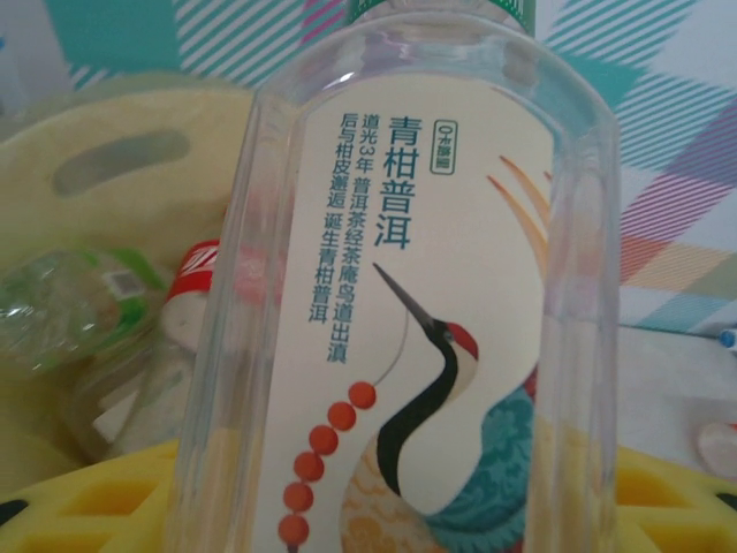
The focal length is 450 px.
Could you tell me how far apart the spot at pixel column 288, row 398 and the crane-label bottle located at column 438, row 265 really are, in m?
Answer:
0.026 m
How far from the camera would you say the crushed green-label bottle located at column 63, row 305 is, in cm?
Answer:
23.3 cm
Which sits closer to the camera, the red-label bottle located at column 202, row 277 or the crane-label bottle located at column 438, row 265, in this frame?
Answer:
the crane-label bottle
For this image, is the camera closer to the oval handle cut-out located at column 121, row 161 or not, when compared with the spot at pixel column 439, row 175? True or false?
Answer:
false
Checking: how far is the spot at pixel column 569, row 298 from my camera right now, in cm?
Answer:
6.0 cm
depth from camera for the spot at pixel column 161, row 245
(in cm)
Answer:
34.5 cm
